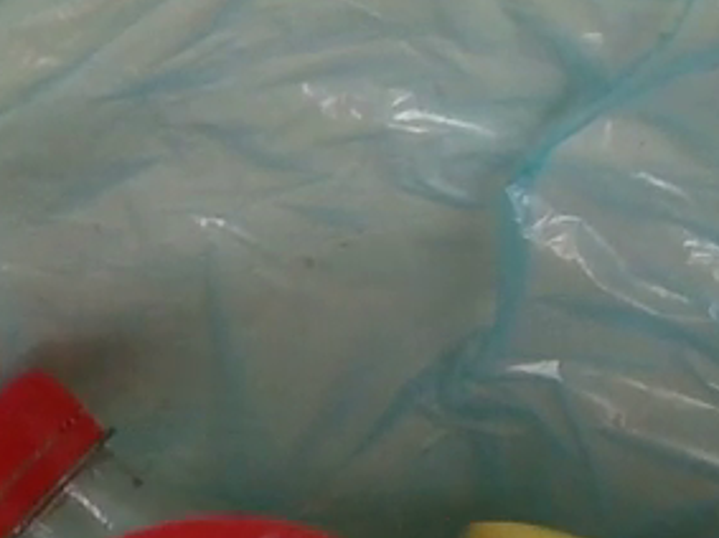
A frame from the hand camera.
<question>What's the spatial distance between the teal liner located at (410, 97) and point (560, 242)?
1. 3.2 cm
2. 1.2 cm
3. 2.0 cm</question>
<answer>1. 3.2 cm</answer>
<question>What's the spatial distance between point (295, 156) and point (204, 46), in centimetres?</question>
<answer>2.4 cm</answer>
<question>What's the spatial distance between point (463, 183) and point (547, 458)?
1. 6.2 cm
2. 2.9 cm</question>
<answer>1. 6.2 cm</answer>
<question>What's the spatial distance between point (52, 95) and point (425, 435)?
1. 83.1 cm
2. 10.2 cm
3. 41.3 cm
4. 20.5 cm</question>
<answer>2. 10.2 cm</answer>
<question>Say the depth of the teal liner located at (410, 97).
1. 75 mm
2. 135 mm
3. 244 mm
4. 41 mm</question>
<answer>2. 135 mm</answer>
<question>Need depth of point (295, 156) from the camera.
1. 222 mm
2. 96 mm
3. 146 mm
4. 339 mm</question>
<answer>3. 146 mm</answer>
